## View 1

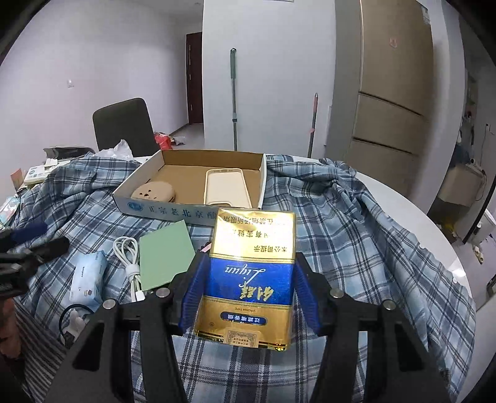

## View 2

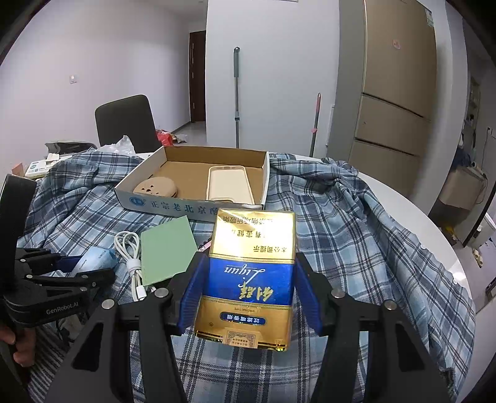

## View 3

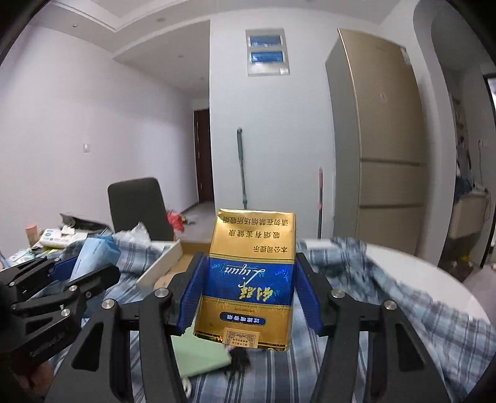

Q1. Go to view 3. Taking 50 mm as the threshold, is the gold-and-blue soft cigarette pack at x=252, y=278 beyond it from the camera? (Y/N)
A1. Y

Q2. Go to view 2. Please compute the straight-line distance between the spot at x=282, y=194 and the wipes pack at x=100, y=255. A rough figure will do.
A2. 287 mm

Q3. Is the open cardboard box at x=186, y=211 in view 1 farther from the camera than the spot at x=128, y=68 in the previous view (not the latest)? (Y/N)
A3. N

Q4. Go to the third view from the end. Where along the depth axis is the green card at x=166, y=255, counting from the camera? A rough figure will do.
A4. 199 mm

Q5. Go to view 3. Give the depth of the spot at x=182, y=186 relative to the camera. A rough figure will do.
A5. 3587 mm

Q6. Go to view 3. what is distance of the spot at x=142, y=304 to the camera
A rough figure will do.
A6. 64 mm

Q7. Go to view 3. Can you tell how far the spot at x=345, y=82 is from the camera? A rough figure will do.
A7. 837 mm

